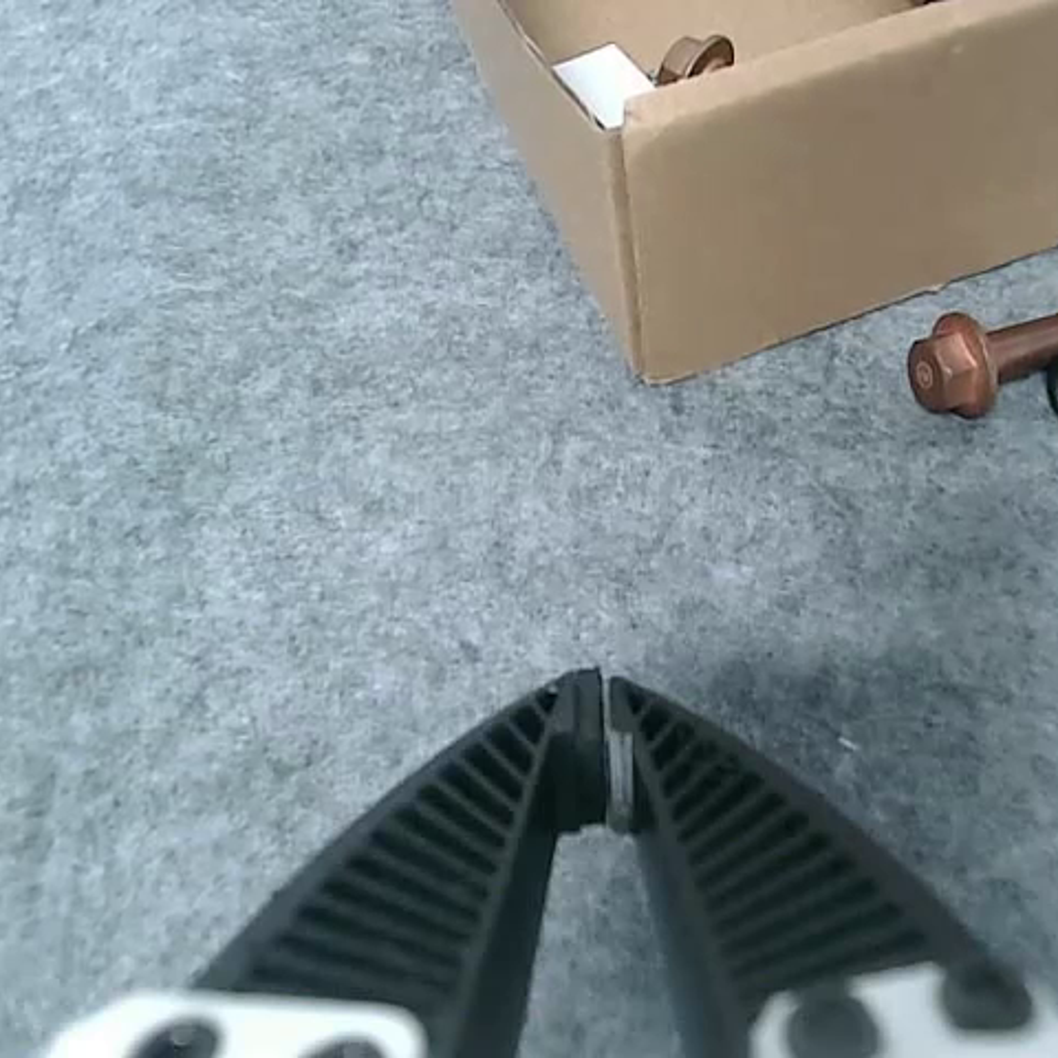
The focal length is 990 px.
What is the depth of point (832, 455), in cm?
19.7
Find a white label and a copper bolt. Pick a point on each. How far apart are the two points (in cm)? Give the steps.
White label: at (602, 76), depth: about 24.3 cm
Copper bolt: at (684, 60), depth: about 22.2 cm
Gap in the image plane: about 2.0 cm
Depth gap = 24.3 - 22.2 = 2.1 cm
Distance = sqrt(gap in the image plane^2 + depth gap^2) = sqrt(2.0^2 + 2.1^2) = 2.9 cm
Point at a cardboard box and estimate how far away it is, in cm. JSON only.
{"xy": [891, 148], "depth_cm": 17.1}
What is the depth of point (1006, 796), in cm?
16.7
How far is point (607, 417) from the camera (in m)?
0.202
